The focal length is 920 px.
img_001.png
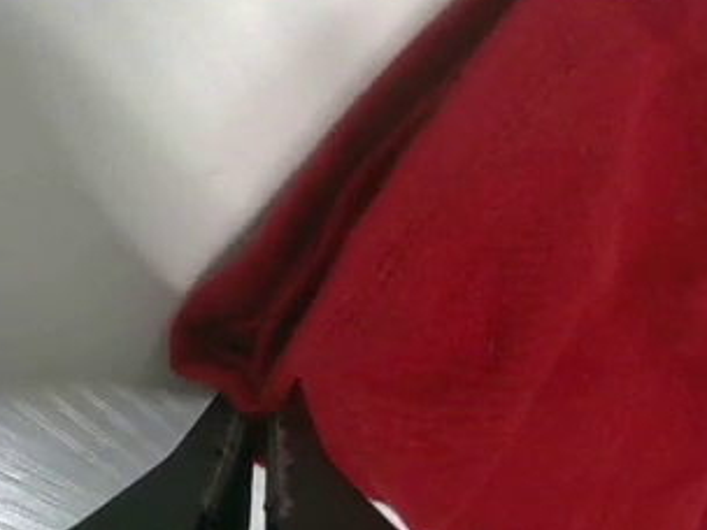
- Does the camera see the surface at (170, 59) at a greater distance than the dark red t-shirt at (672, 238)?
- No
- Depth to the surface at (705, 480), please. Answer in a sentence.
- Looking through the camera, the surface at (705, 480) is about 0.235 metres away.
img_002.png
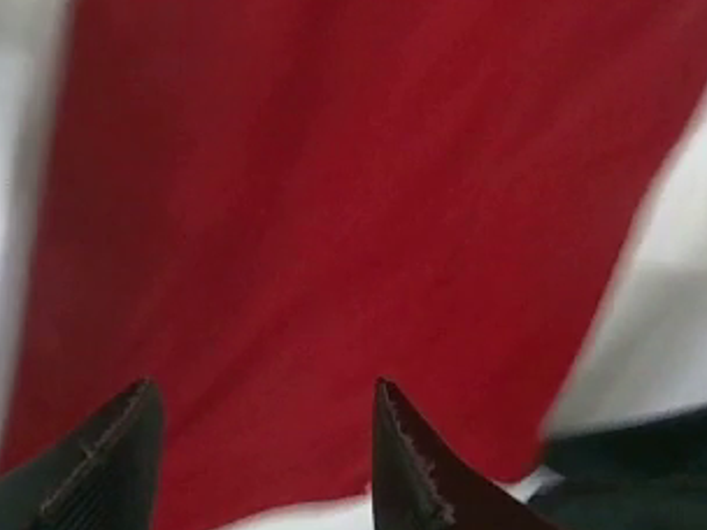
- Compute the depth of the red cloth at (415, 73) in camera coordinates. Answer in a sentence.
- Along the camera's viewing axis, the red cloth at (415, 73) is 0.211 metres out.
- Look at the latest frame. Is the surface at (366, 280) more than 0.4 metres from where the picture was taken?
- No
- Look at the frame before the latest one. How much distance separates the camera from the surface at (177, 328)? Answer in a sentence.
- In camera coordinates, the surface at (177, 328) has a depth of 0.137 metres.
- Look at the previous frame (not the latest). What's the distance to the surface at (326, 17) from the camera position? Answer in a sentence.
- From the lens, the surface at (326, 17) is about 0.130 metres away.
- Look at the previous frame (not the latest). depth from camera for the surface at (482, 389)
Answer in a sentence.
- The photo places the surface at (482, 389) at a depth of 0.178 metres.
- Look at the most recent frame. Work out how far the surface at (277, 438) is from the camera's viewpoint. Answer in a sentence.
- The depth at the surface at (277, 438) is 0.251 metres.
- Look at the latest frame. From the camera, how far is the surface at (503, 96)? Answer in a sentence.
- The surface at (503, 96) appears at a camera distance of 0.235 metres.
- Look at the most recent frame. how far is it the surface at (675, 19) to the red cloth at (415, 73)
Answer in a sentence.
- Measured in 3D, the distance from the surface at (675, 19) to the red cloth at (415, 73) is 0.096 metres.
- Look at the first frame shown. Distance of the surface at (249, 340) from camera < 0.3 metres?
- Yes
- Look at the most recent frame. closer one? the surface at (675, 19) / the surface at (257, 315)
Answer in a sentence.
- Looking at the surface at (675, 19) and the surface at (257, 315), the camera sits closer to the surface at (257, 315).
